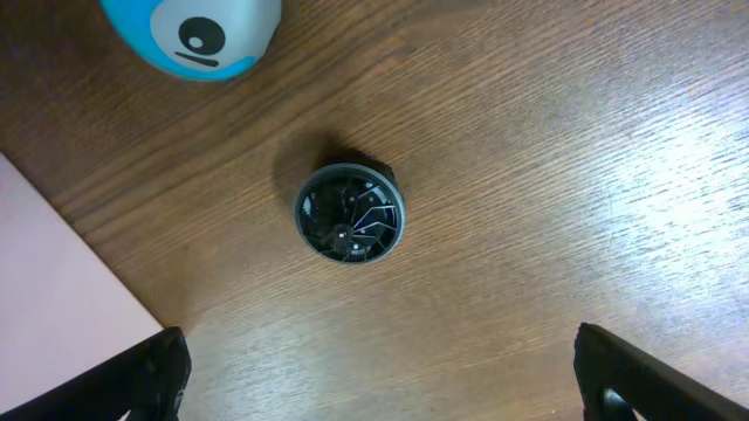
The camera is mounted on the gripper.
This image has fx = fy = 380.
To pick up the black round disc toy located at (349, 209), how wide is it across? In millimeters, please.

51 mm.

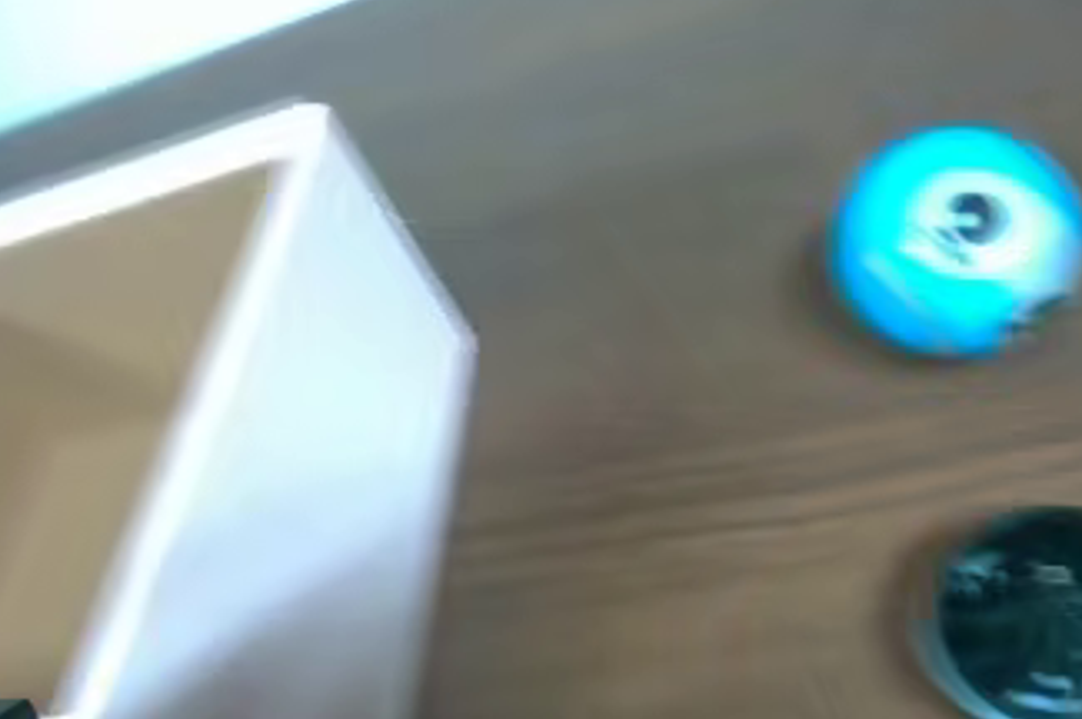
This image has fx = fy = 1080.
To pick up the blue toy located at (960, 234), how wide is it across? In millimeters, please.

58 mm.

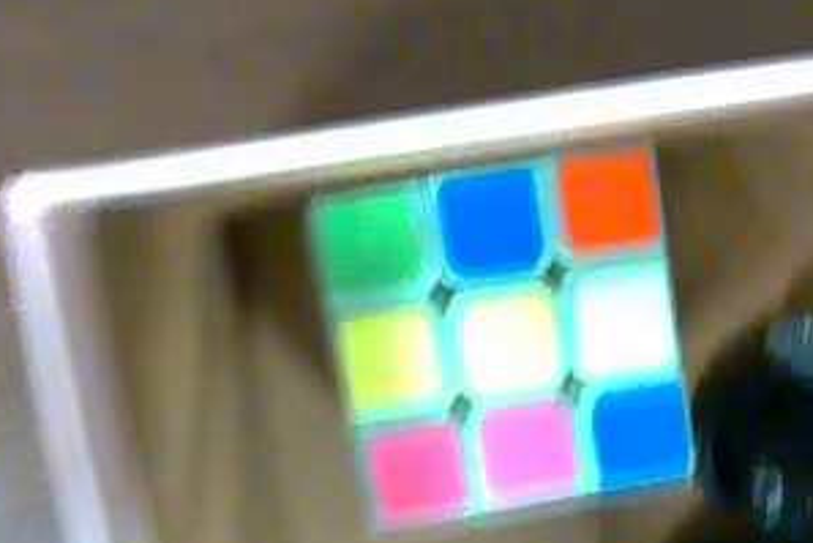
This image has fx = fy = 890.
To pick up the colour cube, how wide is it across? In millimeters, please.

55 mm.

